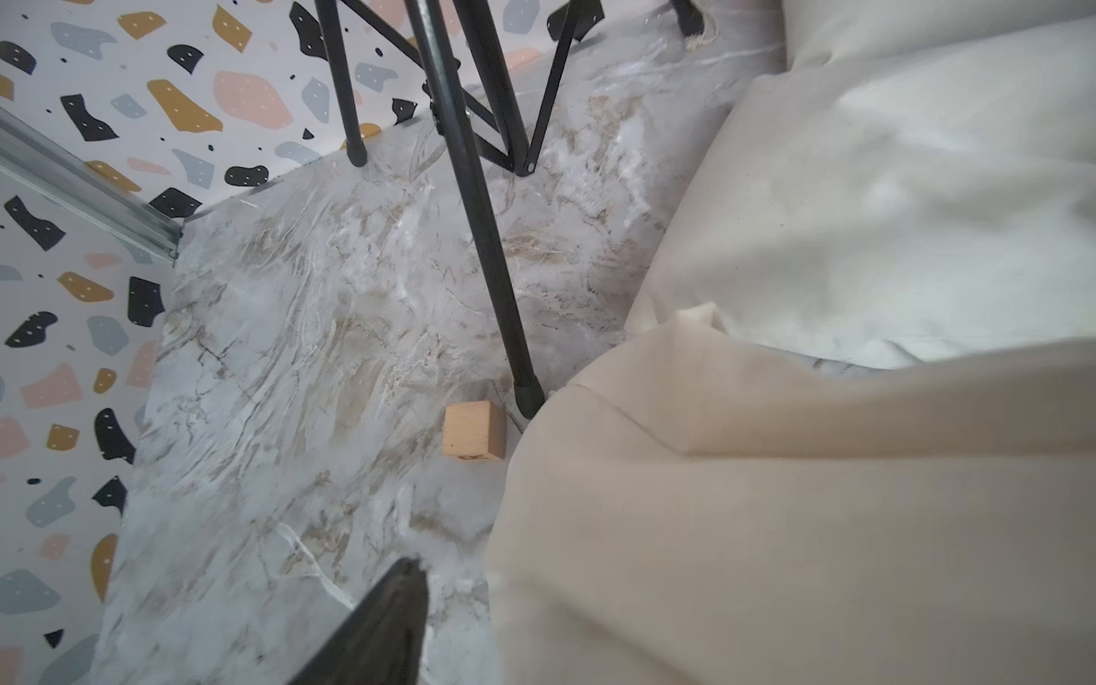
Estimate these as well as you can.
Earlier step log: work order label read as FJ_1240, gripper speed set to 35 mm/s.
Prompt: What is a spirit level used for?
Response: A spirit level is used to check whether a surface is perfectly horizontal or vertical.

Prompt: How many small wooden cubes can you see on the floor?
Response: There is one small wooden cube on the floor.

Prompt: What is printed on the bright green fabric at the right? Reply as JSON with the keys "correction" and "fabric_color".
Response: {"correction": "The fabric at the right is not bright green; it is plain cream or beige with no visible print.", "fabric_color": "cream"}

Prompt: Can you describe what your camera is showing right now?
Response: A small wooden cube lies on a marble-patterned surface near dark metal legs, with cream fabric on the right and terrazzo-patterned panels on the left.

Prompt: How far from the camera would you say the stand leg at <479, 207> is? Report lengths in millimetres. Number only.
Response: 172

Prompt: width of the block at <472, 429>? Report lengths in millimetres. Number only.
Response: 39

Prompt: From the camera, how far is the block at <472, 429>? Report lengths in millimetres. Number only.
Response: 228

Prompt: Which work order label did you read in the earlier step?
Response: The work order label was FJ_1240.

